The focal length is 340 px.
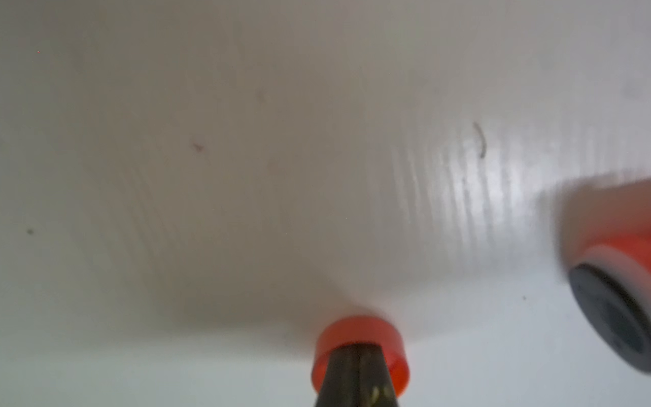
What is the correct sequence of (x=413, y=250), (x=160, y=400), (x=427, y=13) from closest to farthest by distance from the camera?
(x=427, y=13) → (x=413, y=250) → (x=160, y=400)

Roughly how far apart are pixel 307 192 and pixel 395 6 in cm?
4.1

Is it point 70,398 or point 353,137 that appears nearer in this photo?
point 353,137

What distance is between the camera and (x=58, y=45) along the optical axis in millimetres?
66

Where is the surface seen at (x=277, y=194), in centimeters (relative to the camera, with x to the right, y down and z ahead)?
(-1.1, -0.2, 7.9)

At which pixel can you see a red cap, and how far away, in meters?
[362, 331], 0.094 meters

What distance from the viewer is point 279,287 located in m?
0.09

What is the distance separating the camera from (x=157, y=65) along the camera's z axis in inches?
2.63

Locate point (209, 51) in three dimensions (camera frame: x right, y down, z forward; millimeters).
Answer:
(-22, -27, 64)

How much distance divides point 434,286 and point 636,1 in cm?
7.1

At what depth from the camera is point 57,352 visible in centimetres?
10.8

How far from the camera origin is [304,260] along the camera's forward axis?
8.8 centimetres

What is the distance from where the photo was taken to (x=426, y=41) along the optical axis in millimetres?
59

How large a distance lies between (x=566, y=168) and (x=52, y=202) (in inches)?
4.54

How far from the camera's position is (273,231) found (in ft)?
0.28

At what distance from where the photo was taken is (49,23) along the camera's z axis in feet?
0.21

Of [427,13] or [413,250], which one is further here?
[413,250]
